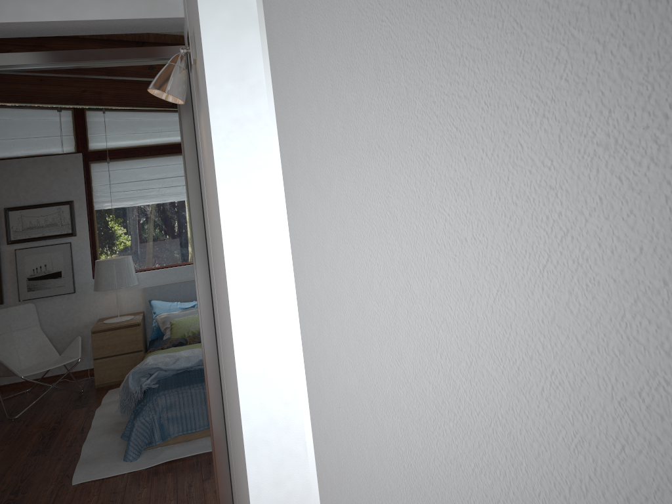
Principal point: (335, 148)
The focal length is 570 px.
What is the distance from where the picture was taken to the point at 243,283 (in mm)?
1468

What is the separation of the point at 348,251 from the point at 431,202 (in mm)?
146

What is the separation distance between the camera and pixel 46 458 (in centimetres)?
365

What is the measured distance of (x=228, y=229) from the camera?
4.83 ft

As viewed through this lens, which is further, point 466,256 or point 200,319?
point 200,319

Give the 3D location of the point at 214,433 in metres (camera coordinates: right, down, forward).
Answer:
(-0.45, 1.06, 2.13)

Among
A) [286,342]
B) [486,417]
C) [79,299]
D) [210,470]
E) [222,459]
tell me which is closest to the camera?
[486,417]

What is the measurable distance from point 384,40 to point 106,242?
6.23 m

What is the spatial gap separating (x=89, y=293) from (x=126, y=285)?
2.05 feet

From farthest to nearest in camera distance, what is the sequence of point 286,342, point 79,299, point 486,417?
point 79,299 → point 286,342 → point 486,417

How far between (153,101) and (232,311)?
17.1 ft

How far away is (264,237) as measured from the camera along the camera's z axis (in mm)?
1496

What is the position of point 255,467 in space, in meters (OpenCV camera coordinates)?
(-0.20, 0.80, 1.43)

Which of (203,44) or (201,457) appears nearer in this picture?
(203,44)

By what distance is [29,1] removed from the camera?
82.3 inches

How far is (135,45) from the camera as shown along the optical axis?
493 centimetres

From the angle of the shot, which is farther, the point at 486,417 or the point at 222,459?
the point at 222,459

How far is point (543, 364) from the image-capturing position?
0.19 m

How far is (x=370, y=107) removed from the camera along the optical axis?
0.33 m

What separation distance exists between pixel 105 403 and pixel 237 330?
3895 mm

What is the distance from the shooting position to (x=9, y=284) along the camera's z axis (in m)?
5.55

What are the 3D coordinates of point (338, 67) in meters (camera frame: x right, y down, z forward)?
(0.00, -0.05, 0.38)

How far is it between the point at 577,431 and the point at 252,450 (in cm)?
144
